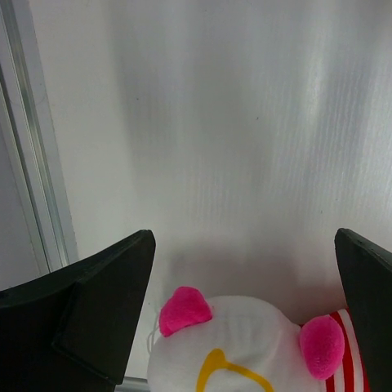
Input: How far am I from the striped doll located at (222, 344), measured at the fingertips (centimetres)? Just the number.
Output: 7.8
